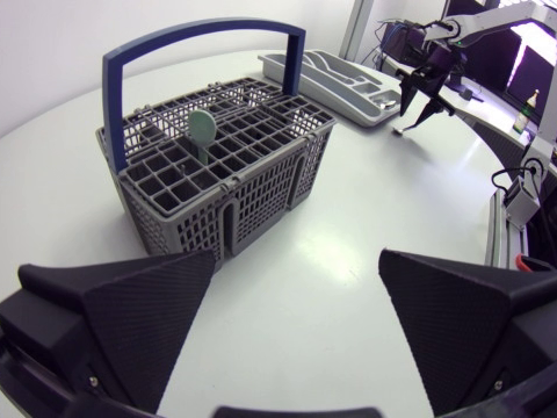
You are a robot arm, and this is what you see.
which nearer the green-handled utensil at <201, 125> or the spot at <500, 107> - The green-handled utensil at <201, 125>.
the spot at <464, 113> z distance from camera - 0.878m.
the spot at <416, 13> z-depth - 1.520m.
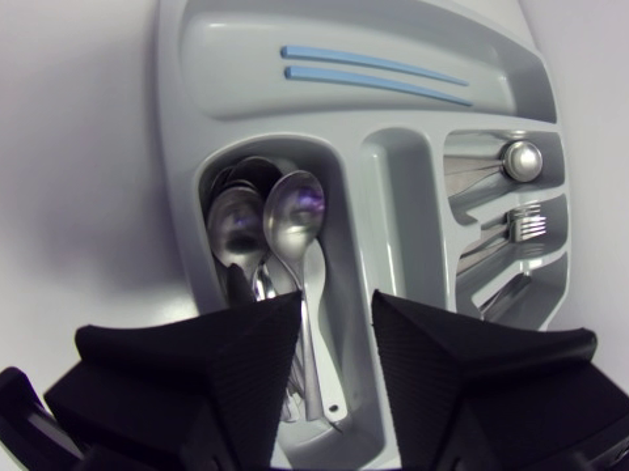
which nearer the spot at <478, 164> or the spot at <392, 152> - The spot at <392, 152>.
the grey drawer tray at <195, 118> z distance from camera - 0.095m.
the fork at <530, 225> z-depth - 0.259m.
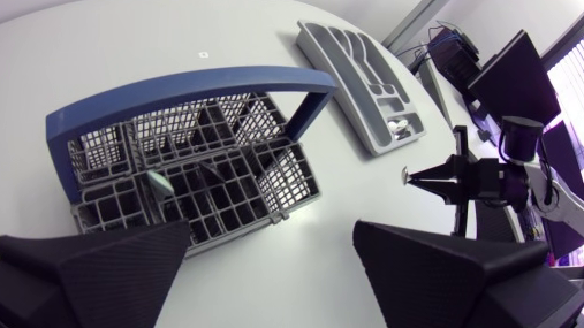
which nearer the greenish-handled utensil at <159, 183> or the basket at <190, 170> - The greenish-handled utensil.
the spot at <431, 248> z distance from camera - 0.060m.
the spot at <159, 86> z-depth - 0.117m.
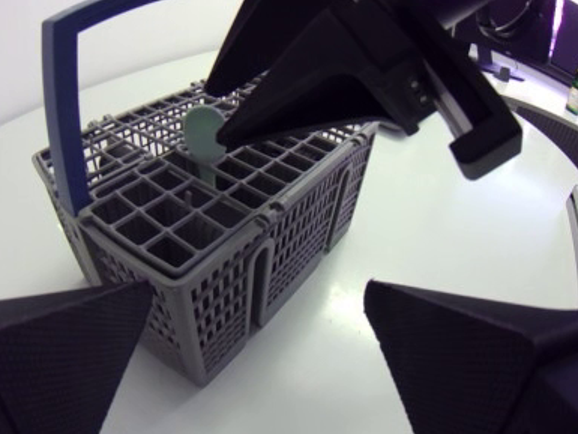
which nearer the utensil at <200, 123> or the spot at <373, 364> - The utensil at <200, 123>.
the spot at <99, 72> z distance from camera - 0.590m.
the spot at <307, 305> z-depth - 0.259m.
